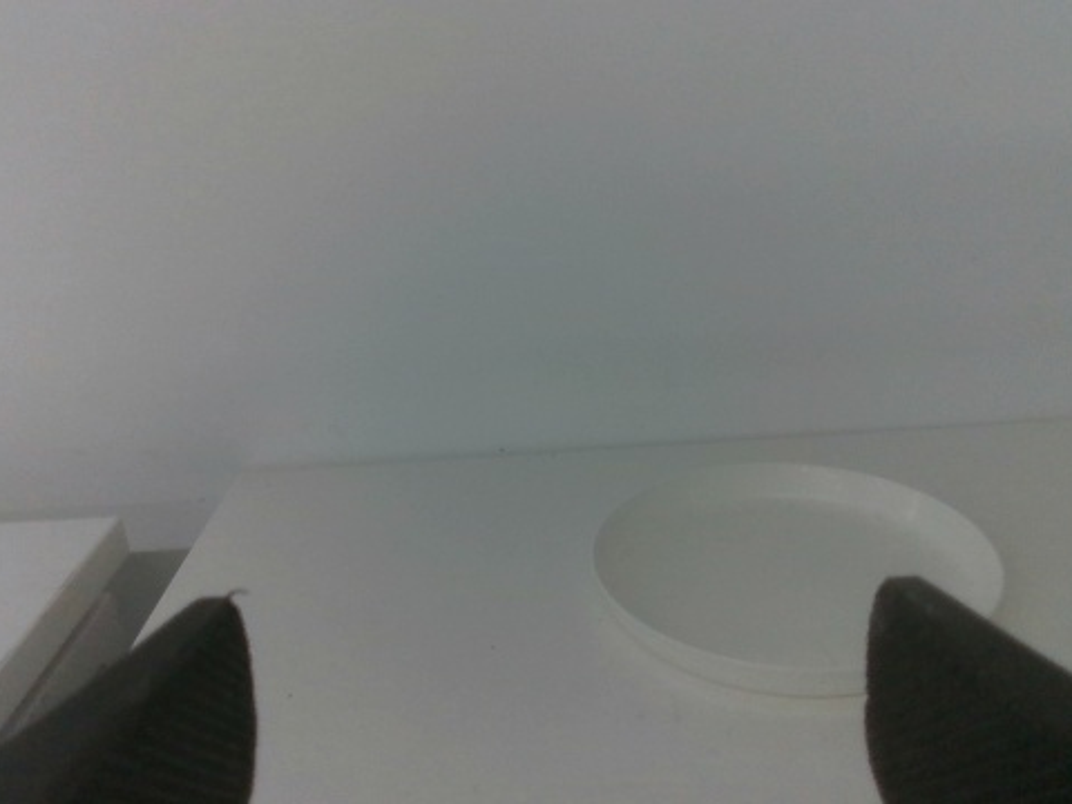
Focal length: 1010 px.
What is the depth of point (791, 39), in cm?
56.2
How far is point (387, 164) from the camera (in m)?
0.587
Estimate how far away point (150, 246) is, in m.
0.606
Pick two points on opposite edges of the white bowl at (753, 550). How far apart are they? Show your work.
Actual size ≈ 17.9 cm
Opposite edges: (601, 580), (1001, 580)
Apparent size = 1001 − 601 = 400 px
